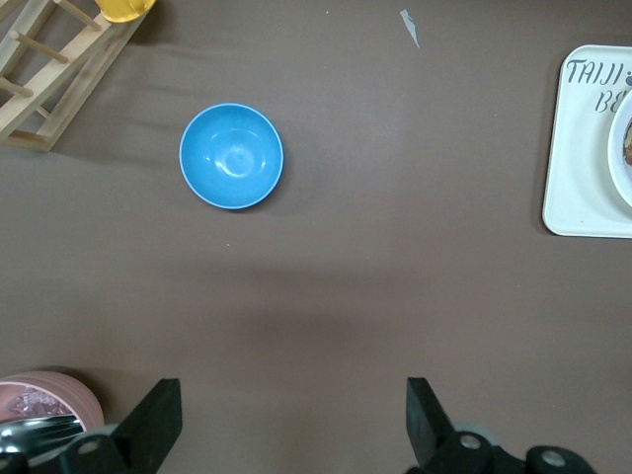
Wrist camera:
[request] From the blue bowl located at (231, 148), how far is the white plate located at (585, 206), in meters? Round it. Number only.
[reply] 0.52
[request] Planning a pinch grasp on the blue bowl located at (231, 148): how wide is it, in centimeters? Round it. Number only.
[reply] 13
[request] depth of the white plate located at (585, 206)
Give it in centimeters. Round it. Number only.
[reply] 56
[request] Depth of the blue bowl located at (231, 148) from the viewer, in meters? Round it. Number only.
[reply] 0.53
